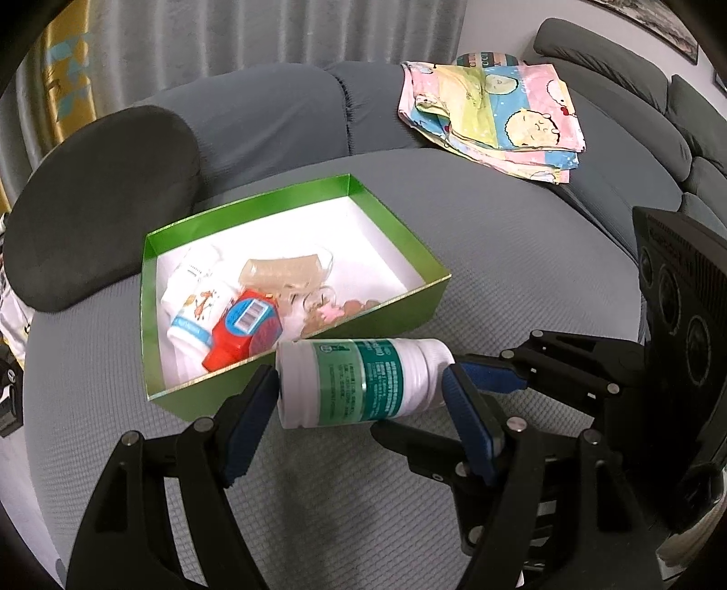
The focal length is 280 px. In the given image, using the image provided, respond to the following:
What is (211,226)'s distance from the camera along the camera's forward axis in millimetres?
283

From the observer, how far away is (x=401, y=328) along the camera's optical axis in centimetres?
26.3

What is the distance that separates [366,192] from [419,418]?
0.824 ft

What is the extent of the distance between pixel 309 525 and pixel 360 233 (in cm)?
33.4

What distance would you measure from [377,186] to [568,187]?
0.58 metres

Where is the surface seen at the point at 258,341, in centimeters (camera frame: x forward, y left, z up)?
(21.9, 8.8, -3.7)

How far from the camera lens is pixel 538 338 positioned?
0.447ft

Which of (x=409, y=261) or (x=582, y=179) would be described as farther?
(x=582, y=179)

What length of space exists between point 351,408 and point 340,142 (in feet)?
1.96

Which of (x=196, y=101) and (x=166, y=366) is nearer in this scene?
(x=166, y=366)

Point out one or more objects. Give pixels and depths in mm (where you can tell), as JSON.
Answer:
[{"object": "white bottle", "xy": [363, 381], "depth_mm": 104}, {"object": "dark cushion", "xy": [100, 204]}, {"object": "green box", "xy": [390, 317], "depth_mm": 231}, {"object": "folded cartoon cloth", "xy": [491, 113], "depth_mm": 636}, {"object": "red container", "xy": [245, 327], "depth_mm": 209}, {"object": "grey textured sofa seat", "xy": [500, 253], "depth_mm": 381}]

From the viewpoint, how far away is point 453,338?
0.917ft

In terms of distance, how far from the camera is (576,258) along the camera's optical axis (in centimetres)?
42.3

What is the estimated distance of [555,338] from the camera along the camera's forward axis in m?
0.13

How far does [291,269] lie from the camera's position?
0.790 feet

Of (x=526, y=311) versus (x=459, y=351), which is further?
(x=526, y=311)

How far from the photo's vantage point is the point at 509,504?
0.04 meters

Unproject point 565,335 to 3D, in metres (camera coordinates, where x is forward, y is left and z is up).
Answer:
(0.130, -0.116, -0.022)
